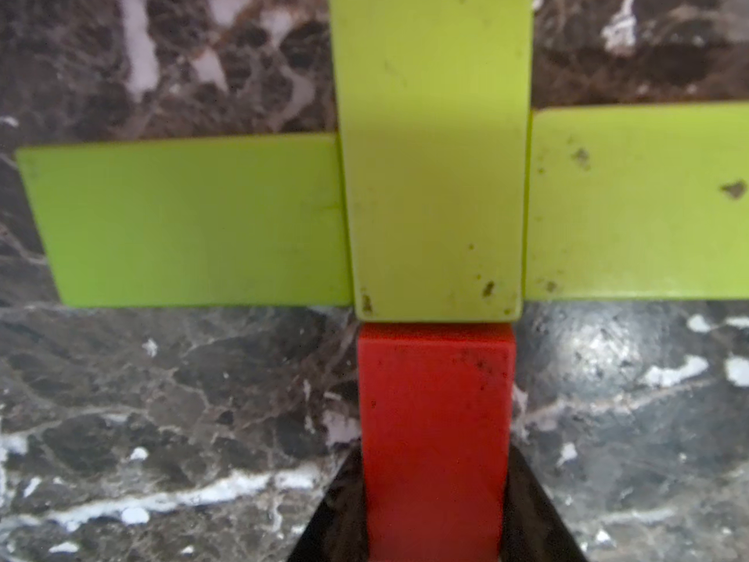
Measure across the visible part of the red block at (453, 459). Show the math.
Actual size ≈ 2.8 cm
Edges: (363, 459), (507, 459)
Apparent size = 507 − 363 = 144 px
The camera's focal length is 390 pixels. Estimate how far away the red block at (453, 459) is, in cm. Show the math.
Depth = focal length × actual size / apparent size = 390 × 2.8 / 144 = 7.6 cm
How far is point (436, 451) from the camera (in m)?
0.08
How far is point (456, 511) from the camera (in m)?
0.08
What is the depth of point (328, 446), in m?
0.10
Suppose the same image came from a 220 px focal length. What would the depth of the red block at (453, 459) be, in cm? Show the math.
Depth = focal length × actual size / apparent size = 220 × 2.8 / 144 = 4.3 cm
